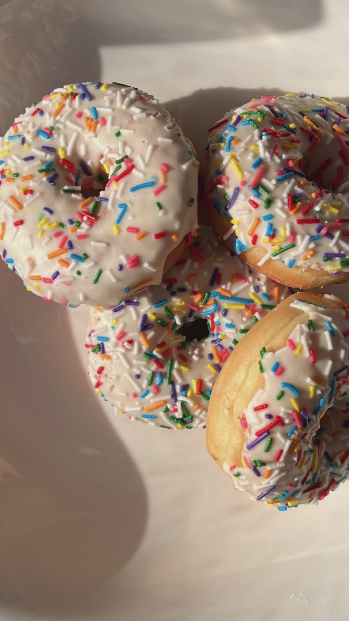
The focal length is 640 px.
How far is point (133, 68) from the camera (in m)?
0.28
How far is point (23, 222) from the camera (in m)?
0.23
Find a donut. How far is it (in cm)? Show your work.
Position in the image: (177, 334)
Edges: (111, 403), (244, 263)
Apparent span = sqrt((244 - 111)^2 + (403 - 263)^2) = 193 px
Physical span: about 7.8 cm
Distance = focal length * physical span / apparent span = 640 * 7.8 / 193 = 25.9 cm
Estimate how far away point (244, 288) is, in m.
0.26
